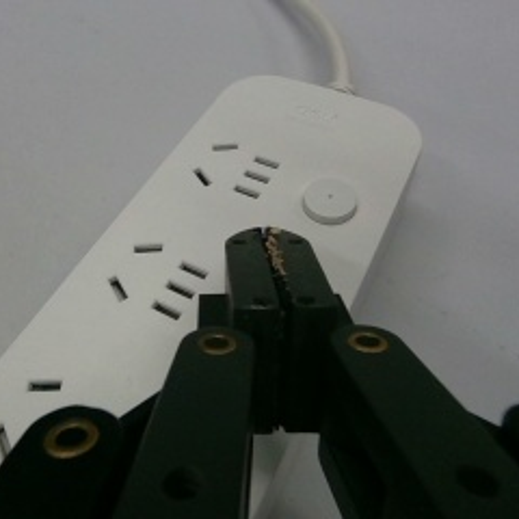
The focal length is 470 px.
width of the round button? Approximately 1.4 centimetres
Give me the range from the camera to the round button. Approximately 12.7 centimetres
